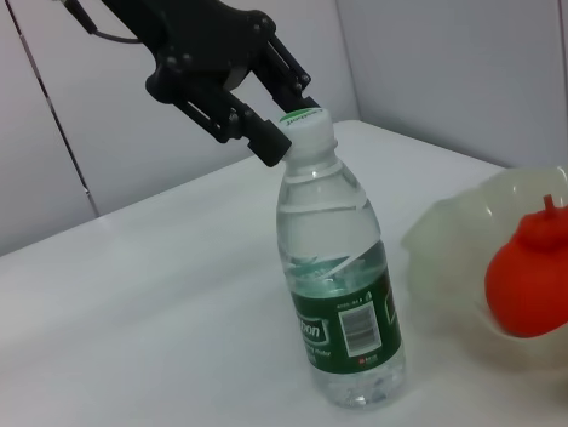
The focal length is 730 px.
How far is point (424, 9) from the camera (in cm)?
72.8
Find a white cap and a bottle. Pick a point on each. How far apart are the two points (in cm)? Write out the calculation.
White cap: pixel (307, 127), depth ≈ 38.2 cm
Bottle: pixel (331, 249), depth ≈ 40.0 cm
Difference in the image plane ≈ 6.5 cm
Depth difference = 40.0 - 38.2 = 1.8 cm
Total distance = √(difference in the image plane² + depth difference²) = √(6.5² + 1.8²) = 6.7 cm
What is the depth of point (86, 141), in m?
0.853
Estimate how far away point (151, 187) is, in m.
0.907
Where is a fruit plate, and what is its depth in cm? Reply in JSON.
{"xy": [452, 243], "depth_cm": 52.9}
